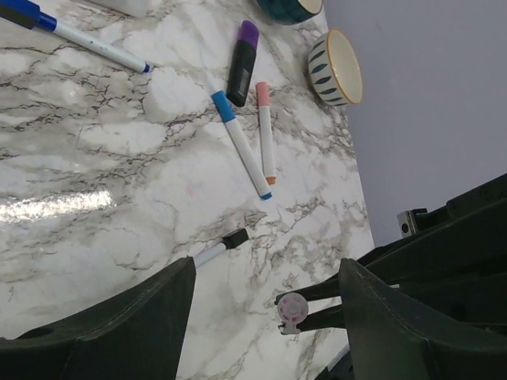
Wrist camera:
Prompt: Find the depth of the blue cap near (219,98). (in m) Digits only.
Response: 0.357

Prompt: How far do I shift left or right to line up with the blue cap near (219,98)? (in m)
Response: left: 0.056

Prompt: How far does the purple marker sit to either side of the jaws? (in m)
Response: left: 0.033

Prompt: Approach-axis distance from fingertips to the purple marker, please. (in m) Digits only.
Response: 0.320

